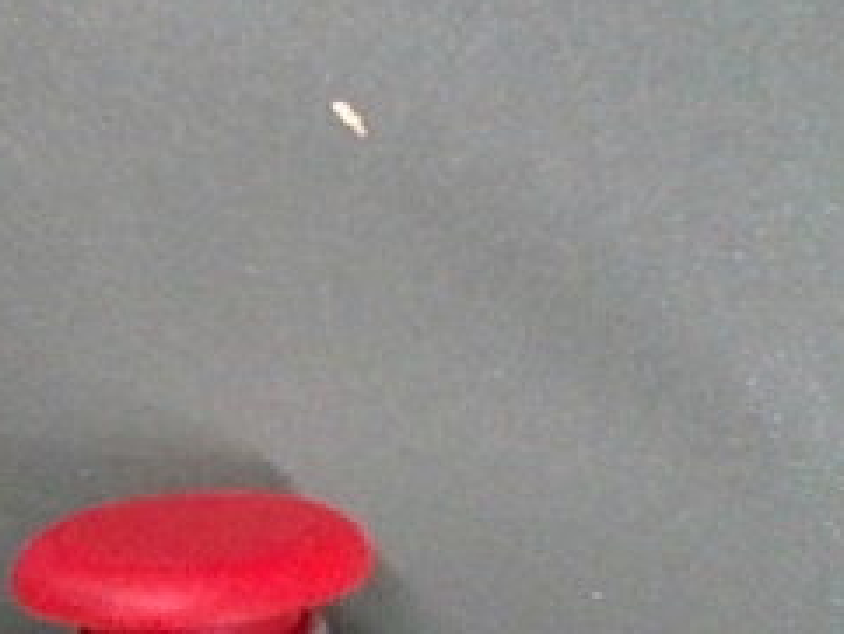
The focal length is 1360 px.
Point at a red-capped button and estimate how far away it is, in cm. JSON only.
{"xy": [194, 579], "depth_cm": 13.4}
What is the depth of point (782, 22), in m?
0.15
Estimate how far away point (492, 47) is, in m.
0.15
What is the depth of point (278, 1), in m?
0.15
